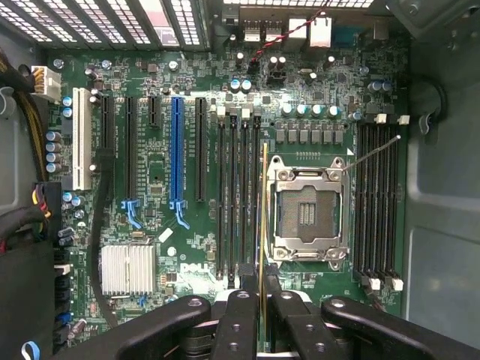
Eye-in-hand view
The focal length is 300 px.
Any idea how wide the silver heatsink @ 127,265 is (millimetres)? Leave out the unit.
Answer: 47
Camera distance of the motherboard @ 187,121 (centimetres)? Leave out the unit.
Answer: 26.2
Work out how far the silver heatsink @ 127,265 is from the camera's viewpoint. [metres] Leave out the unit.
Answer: 0.259
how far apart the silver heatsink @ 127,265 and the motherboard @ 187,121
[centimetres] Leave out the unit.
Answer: 13.8
